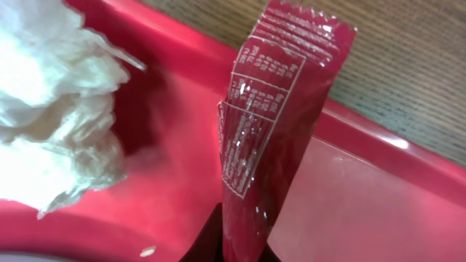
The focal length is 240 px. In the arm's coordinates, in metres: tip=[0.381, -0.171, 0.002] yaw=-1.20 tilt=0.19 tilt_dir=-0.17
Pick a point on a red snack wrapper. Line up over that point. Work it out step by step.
Red snack wrapper: pixel (277, 131)
Going straight down, the gripper lands at: (228, 194)
Offset right in the image: about 0.011 m
Offset up in the image: about 0.041 m
Image right, in the arm's axes = (cos(yaw), sin(yaw)) = (cos(-1.20), sin(-1.20)) = (0.362, -0.932)
Image up, in the arm's axes = (-sin(yaw), cos(yaw)) = (0.932, 0.362)
Move = offset right * image right + offset up * image up = 0.011 * (0.362, -0.932) + 0.041 * (0.932, 0.362) = (0.042, 0.005) m
Target = tip + move = (0.381, -0.171) + (0.042, 0.005) = (0.423, -0.166) m
Distance to move = sqrt(0.042^2 + 0.005^2) = 0.042 m
Lined up before the move (within 0.02 m)? 0.042 >= 0.02, so no
